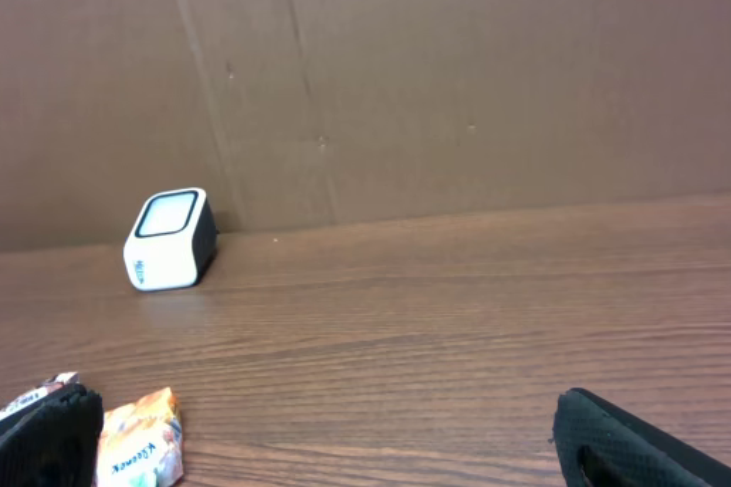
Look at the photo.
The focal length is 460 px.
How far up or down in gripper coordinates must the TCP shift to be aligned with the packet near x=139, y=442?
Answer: 17.6 cm down
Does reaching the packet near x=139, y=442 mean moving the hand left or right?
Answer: left
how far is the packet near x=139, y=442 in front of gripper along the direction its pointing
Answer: 14.8 cm
